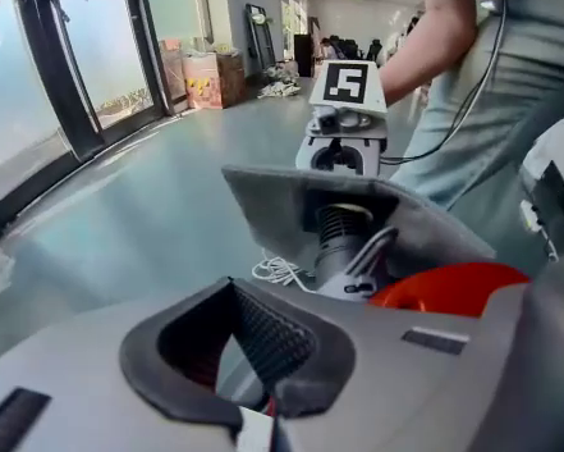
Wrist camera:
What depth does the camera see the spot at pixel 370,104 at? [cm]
I'd say 20.3 centimetres.
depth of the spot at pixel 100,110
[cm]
The spot at pixel 100,110 sits about 70.6 centimetres away.
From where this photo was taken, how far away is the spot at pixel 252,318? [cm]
The depth is 9.5 centimetres.
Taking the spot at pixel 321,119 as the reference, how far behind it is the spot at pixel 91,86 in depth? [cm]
My estimate is 35.8 centimetres.
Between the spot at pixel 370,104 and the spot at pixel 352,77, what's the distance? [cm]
Roughly 4.6 centimetres in a straight line.
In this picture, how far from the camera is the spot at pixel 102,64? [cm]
58.6 centimetres from the camera.
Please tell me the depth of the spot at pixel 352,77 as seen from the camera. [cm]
It's about 20.6 centimetres away.
